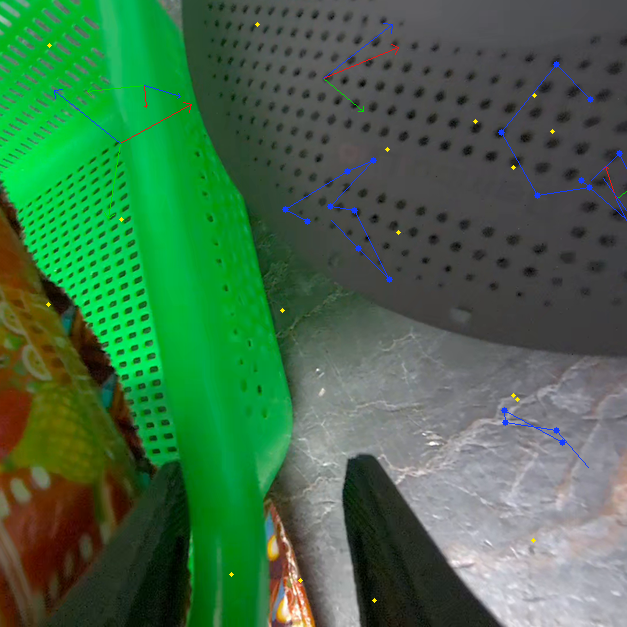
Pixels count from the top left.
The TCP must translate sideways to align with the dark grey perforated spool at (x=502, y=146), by 4.8 cm right.
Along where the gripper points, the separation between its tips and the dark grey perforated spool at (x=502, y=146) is 2.1 cm.
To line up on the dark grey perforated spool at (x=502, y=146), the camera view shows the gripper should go up.
